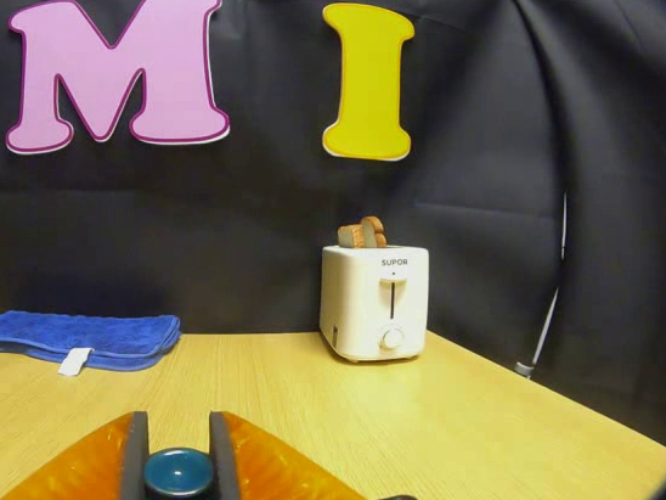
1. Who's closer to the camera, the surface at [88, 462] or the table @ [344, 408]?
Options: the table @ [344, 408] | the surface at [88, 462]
the surface at [88, 462]
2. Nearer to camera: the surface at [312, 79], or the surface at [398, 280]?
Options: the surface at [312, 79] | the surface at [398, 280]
the surface at [398, 280]
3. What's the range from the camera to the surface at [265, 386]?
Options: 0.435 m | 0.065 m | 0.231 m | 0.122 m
0.435 m
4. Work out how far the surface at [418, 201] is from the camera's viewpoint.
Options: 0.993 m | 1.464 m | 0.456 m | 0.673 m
0.673 m
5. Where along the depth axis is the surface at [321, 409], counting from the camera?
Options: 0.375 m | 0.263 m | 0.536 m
0.375 m
